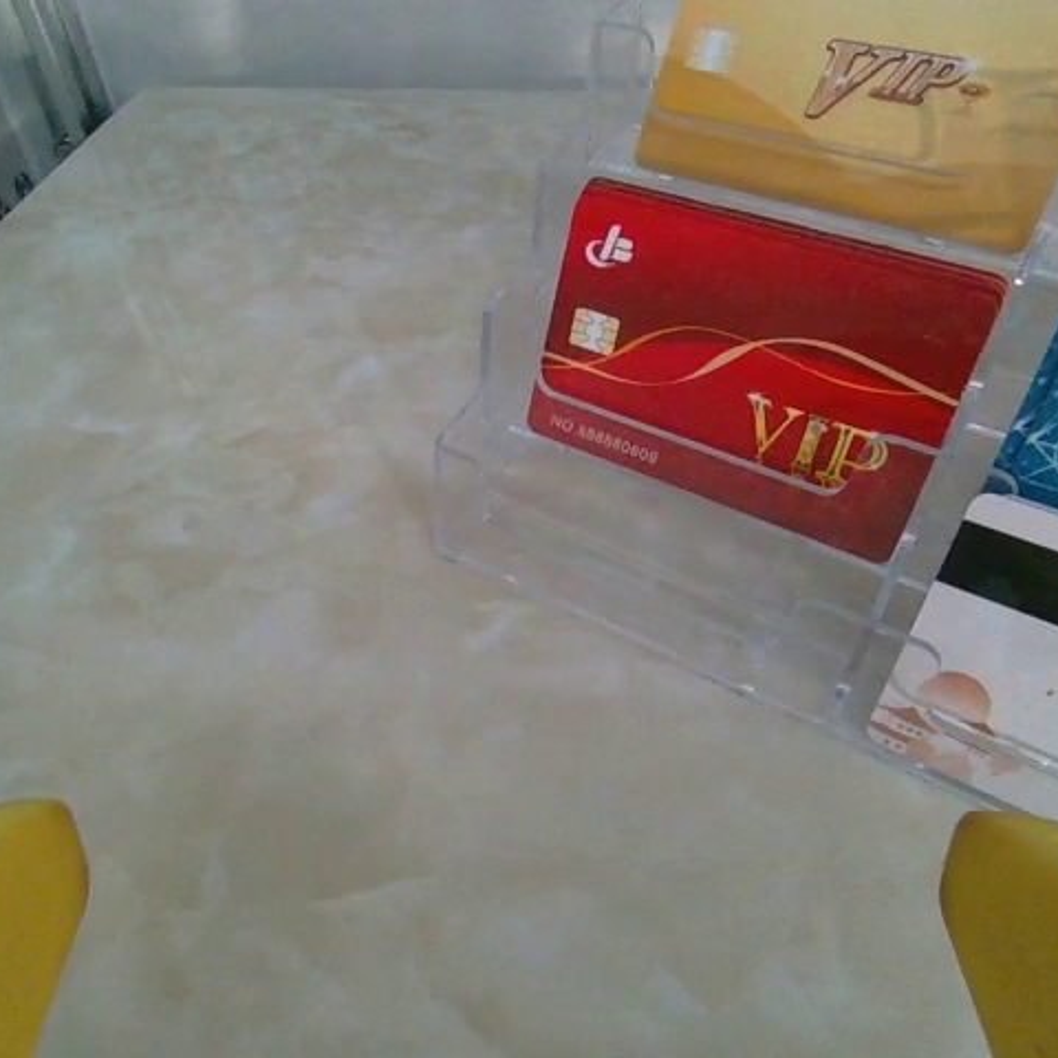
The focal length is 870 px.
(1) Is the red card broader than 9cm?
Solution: no
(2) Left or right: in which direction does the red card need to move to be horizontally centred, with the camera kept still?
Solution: left
